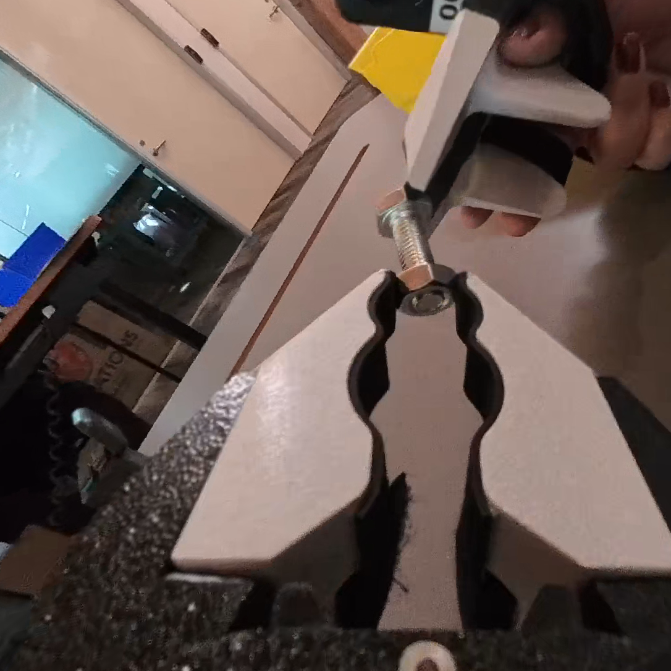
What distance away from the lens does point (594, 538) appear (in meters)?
0.062

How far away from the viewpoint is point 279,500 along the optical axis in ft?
0.242

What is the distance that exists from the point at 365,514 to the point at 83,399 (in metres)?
1.846

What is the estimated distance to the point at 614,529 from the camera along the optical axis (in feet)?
0.204

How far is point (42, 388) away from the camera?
1595 mm

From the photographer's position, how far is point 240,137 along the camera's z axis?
14.565ft

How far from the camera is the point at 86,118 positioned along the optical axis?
3.781 m

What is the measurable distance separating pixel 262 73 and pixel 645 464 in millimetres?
5103

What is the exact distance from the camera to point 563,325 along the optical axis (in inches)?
8.49

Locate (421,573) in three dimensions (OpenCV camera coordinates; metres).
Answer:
(0.038, 0.100, 0.206)

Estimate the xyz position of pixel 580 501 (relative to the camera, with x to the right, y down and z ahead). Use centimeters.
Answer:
(3.6, 2.4, 6.6)

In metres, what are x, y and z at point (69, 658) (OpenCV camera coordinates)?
(-0.028, 0.035, 0.060)

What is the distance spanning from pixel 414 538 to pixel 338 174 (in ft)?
1.797

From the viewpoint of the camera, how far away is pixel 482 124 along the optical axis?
19.2 centimetres

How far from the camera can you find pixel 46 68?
3747 mm
